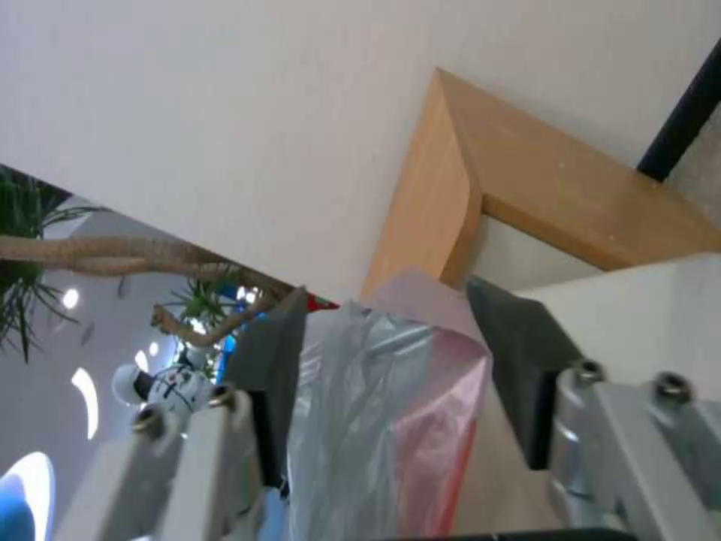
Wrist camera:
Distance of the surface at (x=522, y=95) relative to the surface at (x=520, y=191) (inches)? Approximately 13.3 in
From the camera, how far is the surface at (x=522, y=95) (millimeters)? Approximately 612 mm
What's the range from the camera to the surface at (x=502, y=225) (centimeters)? Approximately 31.7 cm
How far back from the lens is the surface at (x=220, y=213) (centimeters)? Approximately 74.1 cm
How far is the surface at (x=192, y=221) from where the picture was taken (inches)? Approximately 29.7 in
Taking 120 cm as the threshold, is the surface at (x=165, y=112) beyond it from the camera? No
